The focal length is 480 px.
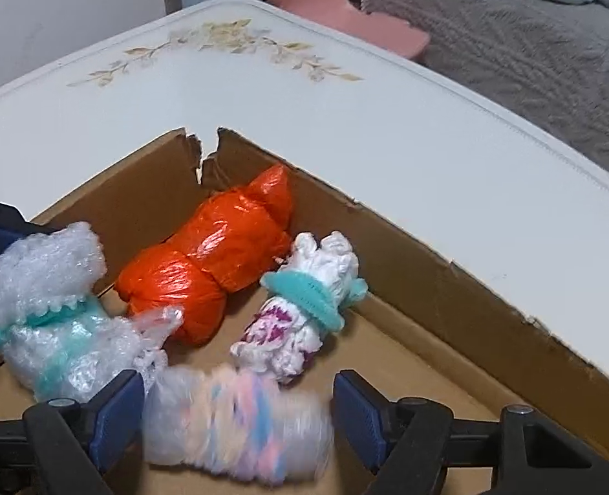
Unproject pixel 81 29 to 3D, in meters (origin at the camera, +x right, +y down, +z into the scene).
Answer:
(-0.593, -0.613, 1.122)

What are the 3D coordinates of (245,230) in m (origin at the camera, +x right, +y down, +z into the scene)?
(-0.024, -0.007, 0.192)

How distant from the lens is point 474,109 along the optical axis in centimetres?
32.6

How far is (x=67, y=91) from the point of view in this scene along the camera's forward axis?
0.33 meters

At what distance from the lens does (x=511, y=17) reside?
2.715 feet

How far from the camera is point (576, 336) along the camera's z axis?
0.671 ft

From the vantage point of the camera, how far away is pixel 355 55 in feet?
1.21

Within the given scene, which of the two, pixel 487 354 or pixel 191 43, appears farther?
pixel 191 43

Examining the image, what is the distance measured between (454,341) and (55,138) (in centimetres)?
27.7

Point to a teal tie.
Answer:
(49, 319)

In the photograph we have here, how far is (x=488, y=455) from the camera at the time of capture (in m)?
0.09

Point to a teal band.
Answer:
(306, 292)

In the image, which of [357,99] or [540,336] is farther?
[357,99]

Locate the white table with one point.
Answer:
(370, 99)

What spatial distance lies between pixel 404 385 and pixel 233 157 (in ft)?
0.40

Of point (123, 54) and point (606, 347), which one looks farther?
point (123, 54)

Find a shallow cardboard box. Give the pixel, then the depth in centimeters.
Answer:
[467, 295], 16.5 centimeters

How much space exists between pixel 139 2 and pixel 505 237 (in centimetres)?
134.5

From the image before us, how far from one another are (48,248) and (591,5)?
1109 mm

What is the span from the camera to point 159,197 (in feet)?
0.69

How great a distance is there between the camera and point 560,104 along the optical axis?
33.87 inches
